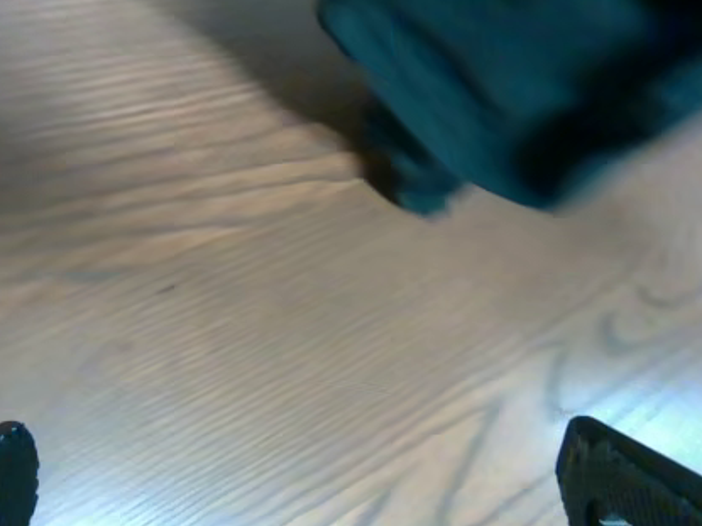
[request] What's the fingertip-to-target distance if the target is the dark fabric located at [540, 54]? Tell me briefly.
[reply] It measures 227 mm.
